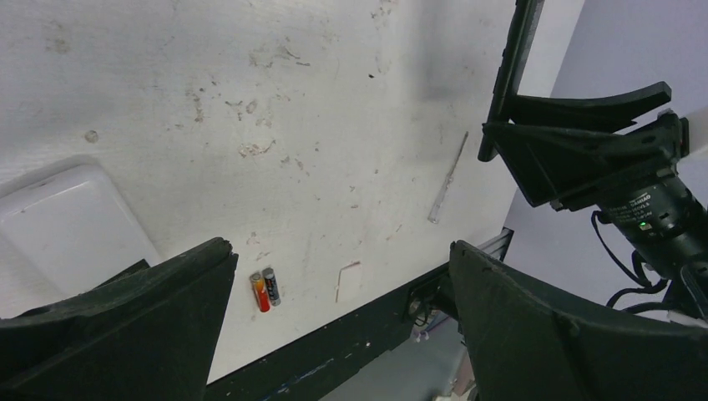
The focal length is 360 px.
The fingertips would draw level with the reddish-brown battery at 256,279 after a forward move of 0.069 metres.
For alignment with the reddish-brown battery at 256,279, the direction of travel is left.
